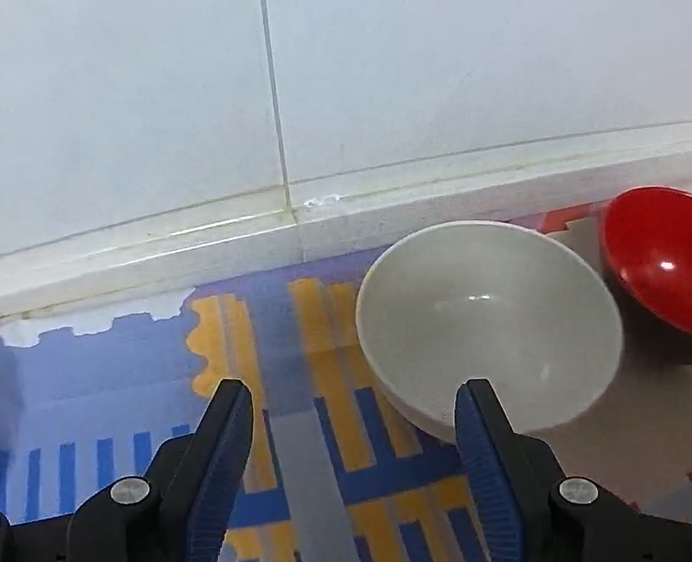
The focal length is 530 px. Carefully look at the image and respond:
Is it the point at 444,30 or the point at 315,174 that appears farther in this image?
the point at 315,174

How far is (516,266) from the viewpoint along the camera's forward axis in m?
0.28

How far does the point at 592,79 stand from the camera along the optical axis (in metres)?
0.30

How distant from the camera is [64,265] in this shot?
11.19 inches

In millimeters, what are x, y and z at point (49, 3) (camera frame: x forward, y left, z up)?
(186, 135, 123)

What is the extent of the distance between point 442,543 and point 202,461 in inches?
6.66

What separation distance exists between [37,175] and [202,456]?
0.23m

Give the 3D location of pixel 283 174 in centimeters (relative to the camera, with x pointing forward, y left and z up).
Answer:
(29.3, 3.6, 6.0)

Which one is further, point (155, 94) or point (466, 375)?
point (466, 375)

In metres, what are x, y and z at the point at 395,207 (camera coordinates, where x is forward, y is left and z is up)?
(0.315, -0.030, 0.045)

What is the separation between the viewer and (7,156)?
0.23 metres

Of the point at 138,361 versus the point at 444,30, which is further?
the point at 138,361

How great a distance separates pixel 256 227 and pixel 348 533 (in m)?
0.18

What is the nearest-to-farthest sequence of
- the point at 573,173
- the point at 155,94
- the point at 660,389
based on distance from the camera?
the point at 155,94, the point at 660,389, the point at 573,173

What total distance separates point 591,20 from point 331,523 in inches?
12.37

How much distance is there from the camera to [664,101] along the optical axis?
327 millimetres

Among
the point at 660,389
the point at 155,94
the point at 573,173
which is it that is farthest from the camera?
the point at 573,173

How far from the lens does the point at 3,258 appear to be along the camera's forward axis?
272mm

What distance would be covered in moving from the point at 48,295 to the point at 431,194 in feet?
0.81

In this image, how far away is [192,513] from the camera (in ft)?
0.25

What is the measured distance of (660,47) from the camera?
0.29 m

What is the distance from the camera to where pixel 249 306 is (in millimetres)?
302
